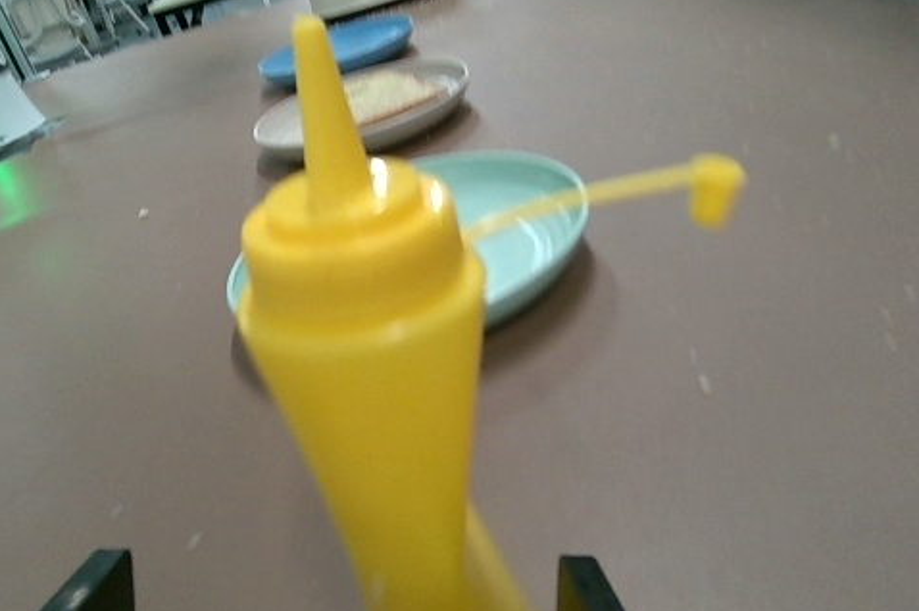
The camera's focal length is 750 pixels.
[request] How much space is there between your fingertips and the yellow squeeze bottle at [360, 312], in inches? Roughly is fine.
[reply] 3
